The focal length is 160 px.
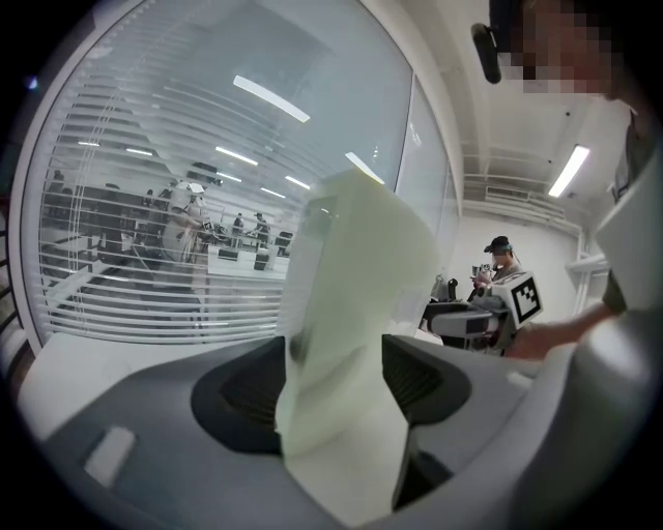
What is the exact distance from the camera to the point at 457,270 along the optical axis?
281.4cm

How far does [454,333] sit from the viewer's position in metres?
0.16

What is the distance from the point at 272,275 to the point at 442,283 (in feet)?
10.93

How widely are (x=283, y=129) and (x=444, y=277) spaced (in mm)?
3481

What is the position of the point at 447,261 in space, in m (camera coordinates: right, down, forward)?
(1.979, -0.018, 2.367)

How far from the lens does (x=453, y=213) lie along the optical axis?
197.7 centimetres

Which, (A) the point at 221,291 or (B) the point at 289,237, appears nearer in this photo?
(A) the point at 221,291

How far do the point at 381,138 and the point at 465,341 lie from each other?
28.59 inches

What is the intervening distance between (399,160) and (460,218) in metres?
3.27

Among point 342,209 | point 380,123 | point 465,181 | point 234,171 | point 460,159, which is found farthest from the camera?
point 465,181

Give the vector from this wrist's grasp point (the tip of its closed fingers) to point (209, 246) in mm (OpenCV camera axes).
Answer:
(-253, -84, 153)

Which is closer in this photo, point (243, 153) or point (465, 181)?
point (243, 153)

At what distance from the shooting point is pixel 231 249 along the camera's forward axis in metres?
0.30

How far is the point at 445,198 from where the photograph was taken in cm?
148.2

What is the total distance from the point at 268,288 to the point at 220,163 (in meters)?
0.30

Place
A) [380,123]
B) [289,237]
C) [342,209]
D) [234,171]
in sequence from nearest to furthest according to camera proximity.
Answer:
[342,209]
[234,171]
[289,237]
[380,123]

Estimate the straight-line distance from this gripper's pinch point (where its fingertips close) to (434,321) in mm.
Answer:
146

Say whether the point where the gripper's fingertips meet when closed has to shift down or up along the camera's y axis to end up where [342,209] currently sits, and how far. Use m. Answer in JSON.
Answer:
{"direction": "up", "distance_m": 0.079}

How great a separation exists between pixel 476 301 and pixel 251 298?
0.46 m

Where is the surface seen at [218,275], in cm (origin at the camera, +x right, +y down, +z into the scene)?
(-24.1, 2.8, 28.5)

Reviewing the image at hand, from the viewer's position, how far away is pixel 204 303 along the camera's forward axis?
27.0 cm

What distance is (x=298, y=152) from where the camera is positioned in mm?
342

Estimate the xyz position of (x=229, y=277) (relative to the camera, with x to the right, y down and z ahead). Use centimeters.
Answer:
(-22.5, 3.4, 30.3)

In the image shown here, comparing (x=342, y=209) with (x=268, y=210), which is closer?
(x=342, y=209)

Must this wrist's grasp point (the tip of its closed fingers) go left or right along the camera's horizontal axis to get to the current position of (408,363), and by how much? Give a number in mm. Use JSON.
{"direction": "right", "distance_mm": 26}

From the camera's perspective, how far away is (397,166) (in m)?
0.64

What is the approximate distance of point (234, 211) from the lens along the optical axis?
28.3 centimetres
